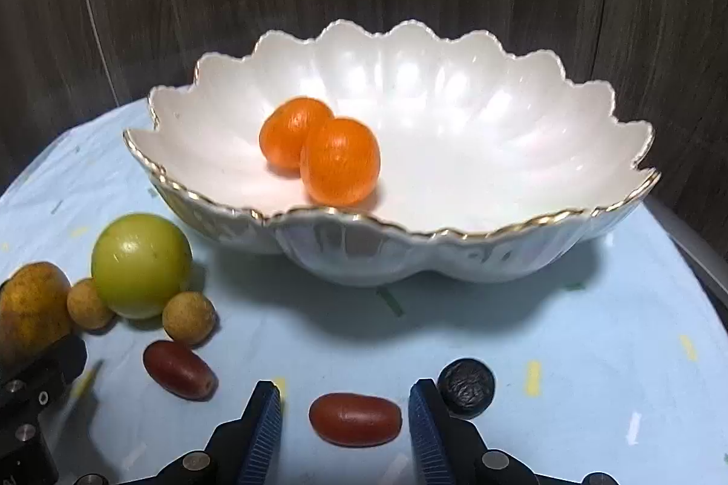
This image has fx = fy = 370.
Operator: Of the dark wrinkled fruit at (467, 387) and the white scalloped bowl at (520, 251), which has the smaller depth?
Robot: The white scalloped bowl is in front.
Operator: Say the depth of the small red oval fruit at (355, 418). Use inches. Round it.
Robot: It's 5 in away.
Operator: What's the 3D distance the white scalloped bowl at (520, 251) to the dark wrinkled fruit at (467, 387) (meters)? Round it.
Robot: About 0.05 m apart.
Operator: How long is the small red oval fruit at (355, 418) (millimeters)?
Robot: About 31 mm.
